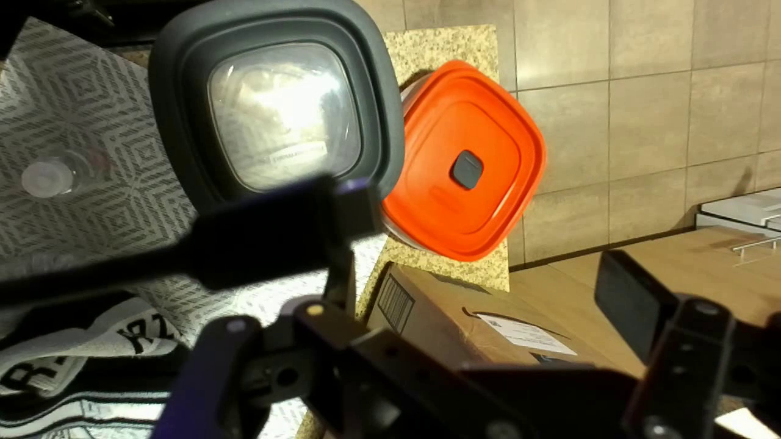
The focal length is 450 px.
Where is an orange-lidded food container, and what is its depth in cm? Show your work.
Pixel: (451, 128)
Opposite edges: (452, 259), (482, 73)
Size in pixels = sqrt((482 - 452)^2 + (259 - 73)^2) = 188 px
True size: about 17.6 cm
Depth = focal length * true size / size in pixels = 450 * 17.6 / 188 = 42.1 cm
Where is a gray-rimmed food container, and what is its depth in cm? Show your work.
Pixel: (278, 116)
Opposite edges: (154, 109), (398, 92)
Size in pixels = sqrt((398 - 154)^2 + (109 - 92)^2) = 245 px
True size: about 17.8 cm
Depth = focal length * true size / size in pixels = 450 * 17.8 / 245 = 32.7 cm
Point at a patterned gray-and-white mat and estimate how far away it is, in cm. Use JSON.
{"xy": [67, 79], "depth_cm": 37.4}
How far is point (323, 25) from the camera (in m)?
0.335
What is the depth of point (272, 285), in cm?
45.9
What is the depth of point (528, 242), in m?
1.549
